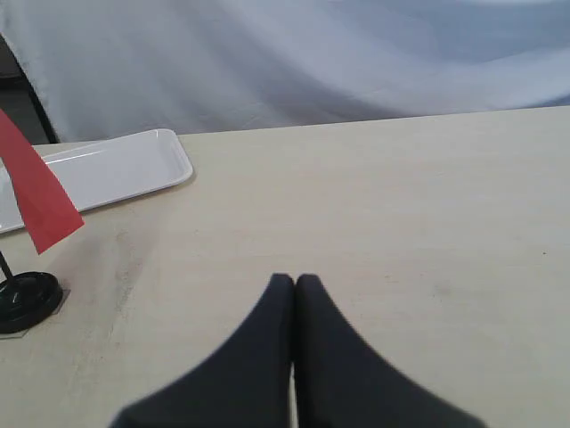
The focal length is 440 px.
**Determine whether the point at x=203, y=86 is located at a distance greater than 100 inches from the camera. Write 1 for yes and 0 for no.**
0

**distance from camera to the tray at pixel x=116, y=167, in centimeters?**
Maybe 61.9 centimeters.

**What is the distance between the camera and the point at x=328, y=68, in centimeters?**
108.9 centimeters.

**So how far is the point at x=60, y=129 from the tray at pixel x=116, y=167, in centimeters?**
It's about 78.9 centimeters.

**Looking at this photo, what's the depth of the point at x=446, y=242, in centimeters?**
The depth is 41.8 centimeters.

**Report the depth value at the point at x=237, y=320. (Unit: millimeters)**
About 361 millimeters.

